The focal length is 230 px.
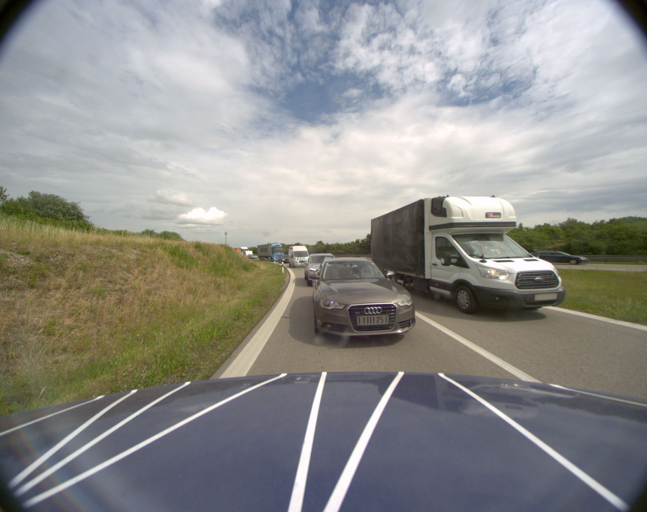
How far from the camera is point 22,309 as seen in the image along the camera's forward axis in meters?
4.82

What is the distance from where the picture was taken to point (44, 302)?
530 centimetres

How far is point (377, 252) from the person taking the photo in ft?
33.6

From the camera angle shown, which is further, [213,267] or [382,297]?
[213,267]

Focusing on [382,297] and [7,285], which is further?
[7,285]

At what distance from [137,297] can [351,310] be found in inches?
296

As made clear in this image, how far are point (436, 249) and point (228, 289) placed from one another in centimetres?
1016

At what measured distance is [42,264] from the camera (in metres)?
6.21

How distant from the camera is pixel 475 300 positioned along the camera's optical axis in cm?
530

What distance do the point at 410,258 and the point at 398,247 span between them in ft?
3.30

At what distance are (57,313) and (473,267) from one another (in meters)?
9.87

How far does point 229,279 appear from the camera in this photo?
13.4m

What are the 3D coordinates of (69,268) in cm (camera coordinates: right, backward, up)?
(-735, -654, -30)

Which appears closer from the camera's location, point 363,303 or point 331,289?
point 363,303

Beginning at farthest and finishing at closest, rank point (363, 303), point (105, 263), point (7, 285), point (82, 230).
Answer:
point (82, 230) > point (105, 263) > point (7, 285) > point (363, 303)

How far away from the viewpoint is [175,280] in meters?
10.1

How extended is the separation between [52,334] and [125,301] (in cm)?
218

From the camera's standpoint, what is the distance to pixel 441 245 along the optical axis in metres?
6.45

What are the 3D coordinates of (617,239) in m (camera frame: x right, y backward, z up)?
(48.02, -37.30, 3.15)

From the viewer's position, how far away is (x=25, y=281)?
17.9 ft

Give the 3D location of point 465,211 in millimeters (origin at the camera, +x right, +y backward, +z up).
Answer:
(3989, -6435, 1332)

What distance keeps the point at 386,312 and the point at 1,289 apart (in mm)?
8077

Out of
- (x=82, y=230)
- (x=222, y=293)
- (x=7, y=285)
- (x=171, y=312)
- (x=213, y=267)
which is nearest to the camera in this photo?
(x=7, y=285)
